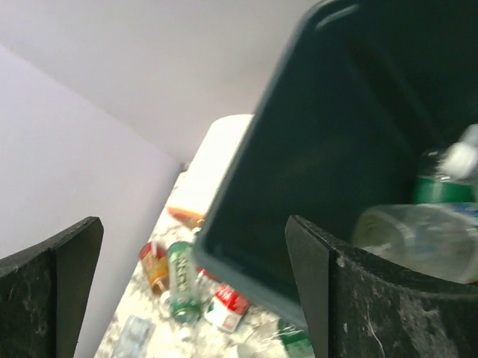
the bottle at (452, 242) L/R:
right
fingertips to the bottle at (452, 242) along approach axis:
4 cm
